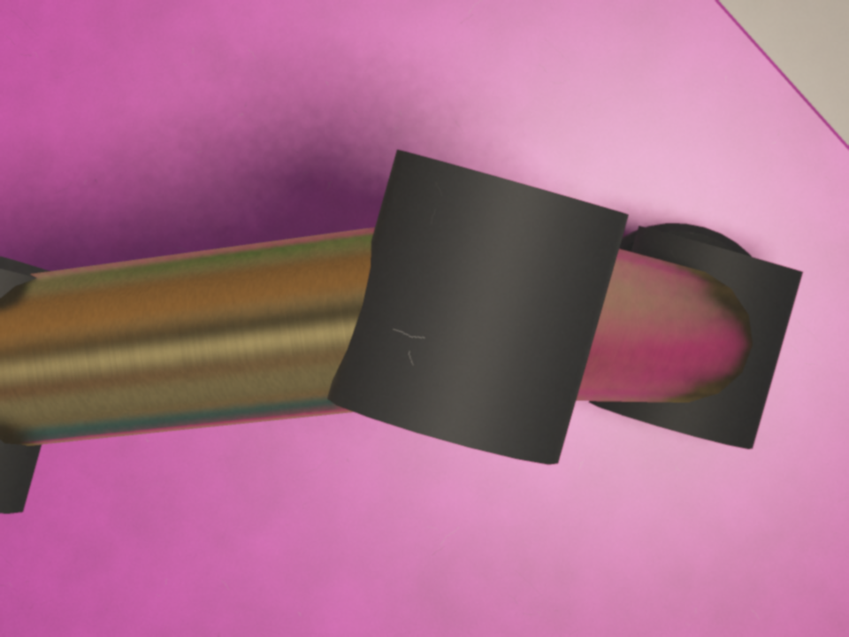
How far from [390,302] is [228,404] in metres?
0.088

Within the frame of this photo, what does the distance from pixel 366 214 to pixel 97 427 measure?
58.0cm

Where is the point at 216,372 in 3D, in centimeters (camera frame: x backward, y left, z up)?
(-111.8, 7.3, -1.9)

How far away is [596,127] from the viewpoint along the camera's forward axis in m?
1.722

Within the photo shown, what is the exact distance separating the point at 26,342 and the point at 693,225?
611mm

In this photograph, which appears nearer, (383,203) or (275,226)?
(383,203)

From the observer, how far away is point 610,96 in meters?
1.721

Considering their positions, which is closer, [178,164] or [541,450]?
[541,450]

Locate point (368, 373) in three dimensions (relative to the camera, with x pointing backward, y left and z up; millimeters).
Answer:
(-1073, 19, -18)

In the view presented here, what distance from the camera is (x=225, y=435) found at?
1.731 metres

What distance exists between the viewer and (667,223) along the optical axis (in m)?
1.702

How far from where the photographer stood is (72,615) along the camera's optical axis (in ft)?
5.697

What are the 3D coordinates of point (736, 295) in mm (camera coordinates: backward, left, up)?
(-1506, -146, 11)

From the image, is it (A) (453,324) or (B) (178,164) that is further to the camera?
(B) (178,164)

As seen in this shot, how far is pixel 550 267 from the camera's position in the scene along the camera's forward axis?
1.063 m

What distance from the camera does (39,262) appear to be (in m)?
1.729

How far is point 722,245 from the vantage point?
1689mm

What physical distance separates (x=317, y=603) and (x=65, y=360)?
0.608 metres

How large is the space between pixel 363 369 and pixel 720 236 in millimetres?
643

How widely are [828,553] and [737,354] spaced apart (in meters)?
0.283

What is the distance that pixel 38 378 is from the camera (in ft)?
3.784
